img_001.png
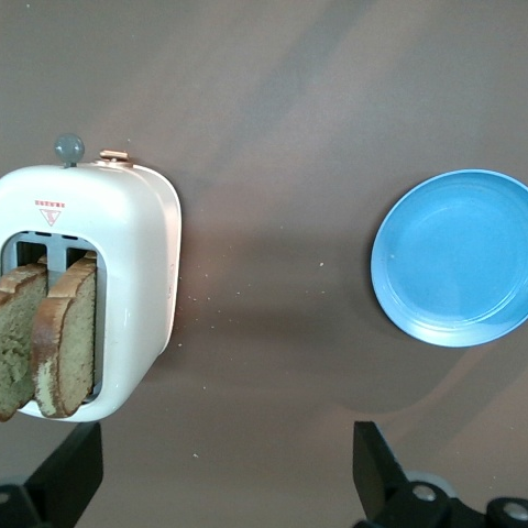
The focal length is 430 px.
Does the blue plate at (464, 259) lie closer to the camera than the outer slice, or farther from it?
Farther.
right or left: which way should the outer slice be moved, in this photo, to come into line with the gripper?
Right.
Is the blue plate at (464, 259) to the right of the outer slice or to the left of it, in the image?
Right.
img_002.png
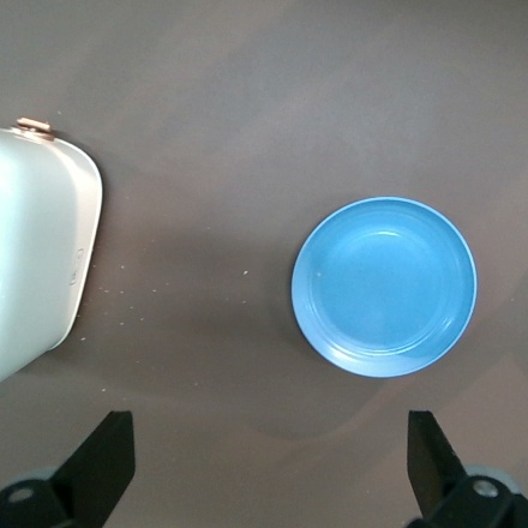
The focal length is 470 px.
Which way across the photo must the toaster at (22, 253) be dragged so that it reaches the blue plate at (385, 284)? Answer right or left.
Right.
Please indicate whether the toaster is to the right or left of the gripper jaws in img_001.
Left.
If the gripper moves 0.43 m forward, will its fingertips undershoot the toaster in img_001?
No.
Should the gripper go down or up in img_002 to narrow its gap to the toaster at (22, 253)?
Up.
